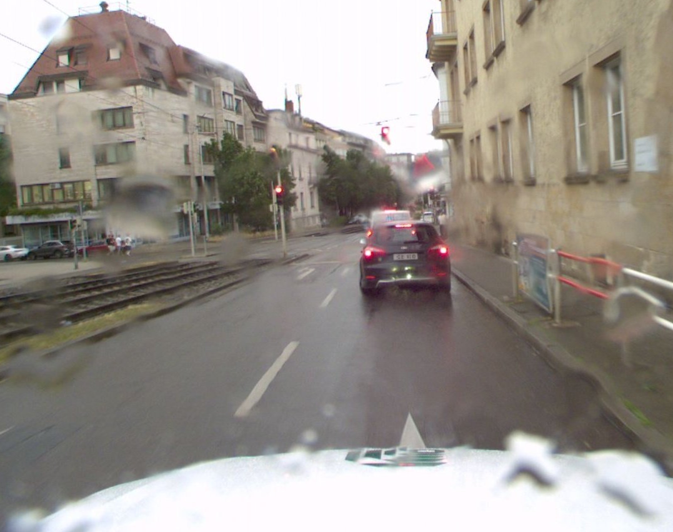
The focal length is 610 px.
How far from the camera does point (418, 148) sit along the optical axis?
1268 inches

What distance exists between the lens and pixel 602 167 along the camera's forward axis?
9.53m

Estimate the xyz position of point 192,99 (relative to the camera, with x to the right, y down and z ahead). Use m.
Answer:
(-14.76, -17.23, 63.31)

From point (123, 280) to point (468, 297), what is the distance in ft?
45.0

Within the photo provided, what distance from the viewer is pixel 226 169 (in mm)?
62728

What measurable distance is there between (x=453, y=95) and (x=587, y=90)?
20174 millimetres

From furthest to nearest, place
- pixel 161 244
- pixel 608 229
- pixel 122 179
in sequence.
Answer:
pixel 122 179
pixel 161 244
pixel 608 229

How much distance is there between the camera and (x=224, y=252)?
121ft

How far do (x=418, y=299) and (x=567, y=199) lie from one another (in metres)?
3.55

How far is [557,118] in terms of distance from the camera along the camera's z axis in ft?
38.0

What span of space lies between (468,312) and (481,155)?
14.8 metres

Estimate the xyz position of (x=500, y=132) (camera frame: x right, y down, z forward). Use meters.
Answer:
(4.96, -3.98, 17.57)

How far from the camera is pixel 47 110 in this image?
58.1m

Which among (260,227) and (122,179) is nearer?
(122,179)

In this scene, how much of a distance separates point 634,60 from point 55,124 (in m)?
60.0

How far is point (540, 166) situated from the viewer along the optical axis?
13.1m

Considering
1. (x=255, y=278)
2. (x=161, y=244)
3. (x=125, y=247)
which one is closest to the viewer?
(x=255, y=278)

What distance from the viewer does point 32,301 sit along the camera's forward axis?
1618 cm

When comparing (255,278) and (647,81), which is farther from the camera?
(255,278)

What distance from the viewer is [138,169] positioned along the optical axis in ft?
185

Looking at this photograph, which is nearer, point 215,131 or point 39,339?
point 39,339

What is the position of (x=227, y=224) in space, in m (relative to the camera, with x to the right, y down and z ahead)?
(-10.68, -4.29, 62.06)

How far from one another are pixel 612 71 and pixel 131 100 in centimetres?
5316
